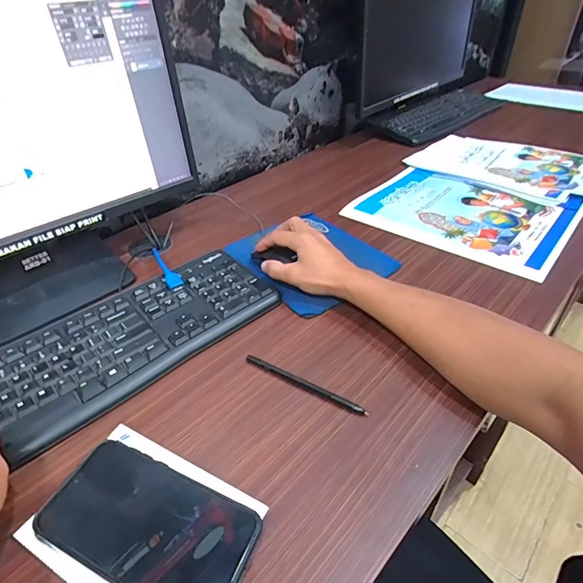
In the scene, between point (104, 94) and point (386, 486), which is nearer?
point (386, 486)

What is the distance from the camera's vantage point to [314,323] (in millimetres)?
471

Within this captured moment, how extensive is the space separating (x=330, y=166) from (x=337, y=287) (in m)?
0.467

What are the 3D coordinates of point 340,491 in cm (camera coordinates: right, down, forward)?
(4.0, 16.2, 31.5)

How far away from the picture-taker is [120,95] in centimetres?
49.5

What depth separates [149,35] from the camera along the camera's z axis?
1.604ft

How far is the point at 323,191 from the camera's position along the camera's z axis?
772mm

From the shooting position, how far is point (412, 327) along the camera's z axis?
15.71 inches

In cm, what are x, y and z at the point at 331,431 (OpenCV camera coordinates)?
(3.7, 12.8, 35.7)

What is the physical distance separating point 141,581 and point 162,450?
0.102 metres

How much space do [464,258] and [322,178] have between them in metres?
0.372

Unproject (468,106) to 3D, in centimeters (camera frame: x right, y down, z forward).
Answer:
(50.7, -53.1, 112.0)

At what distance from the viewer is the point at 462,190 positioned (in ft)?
2.398

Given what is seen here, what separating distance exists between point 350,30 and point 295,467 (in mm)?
954

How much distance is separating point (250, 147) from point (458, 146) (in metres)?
0.481

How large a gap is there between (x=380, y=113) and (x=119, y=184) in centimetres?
72.4

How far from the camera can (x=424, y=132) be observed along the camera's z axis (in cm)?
93.9

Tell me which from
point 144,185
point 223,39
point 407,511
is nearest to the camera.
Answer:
point 407,511

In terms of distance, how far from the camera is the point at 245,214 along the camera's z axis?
675 mm

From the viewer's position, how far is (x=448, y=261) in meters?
0.555

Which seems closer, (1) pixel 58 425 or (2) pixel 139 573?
(2) pixel 139 573

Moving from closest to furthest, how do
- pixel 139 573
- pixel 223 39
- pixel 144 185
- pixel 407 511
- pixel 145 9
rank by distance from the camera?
1. pixel 139 573
2. pixel 407 511
3. pixel 145 9
4. pixel 144 185
5. pixel 223 39
